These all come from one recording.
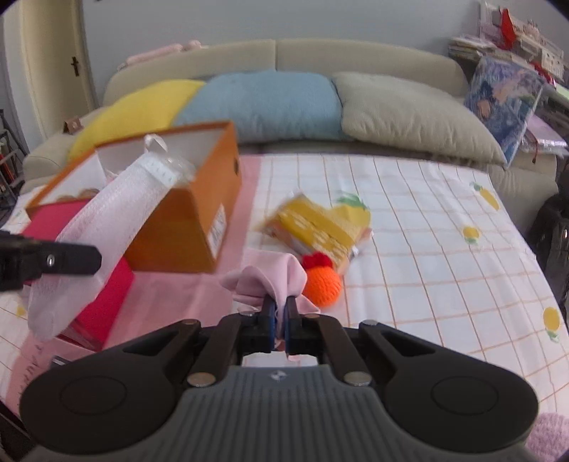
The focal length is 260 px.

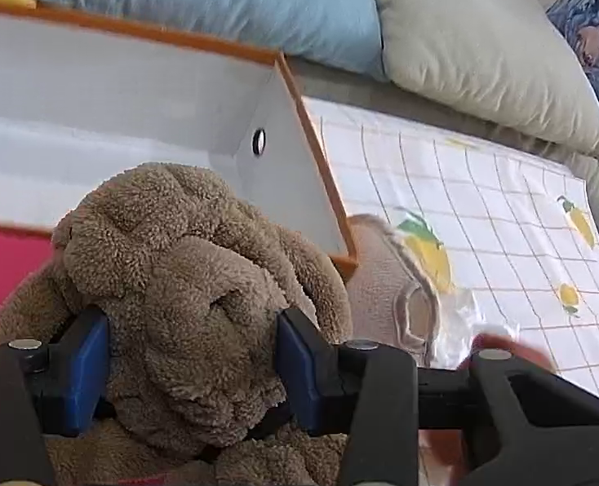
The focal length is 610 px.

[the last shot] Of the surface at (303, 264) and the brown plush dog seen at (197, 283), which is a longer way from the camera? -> surface at (303, 264)
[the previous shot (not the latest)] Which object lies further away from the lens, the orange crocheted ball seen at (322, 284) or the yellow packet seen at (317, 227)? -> yellow packet
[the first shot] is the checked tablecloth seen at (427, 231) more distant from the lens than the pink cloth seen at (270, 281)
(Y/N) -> Y
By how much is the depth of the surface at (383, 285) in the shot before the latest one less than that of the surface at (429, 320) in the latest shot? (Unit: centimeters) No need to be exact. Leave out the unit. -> 9
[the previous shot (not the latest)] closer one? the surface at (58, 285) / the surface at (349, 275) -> surface at (58, 285)
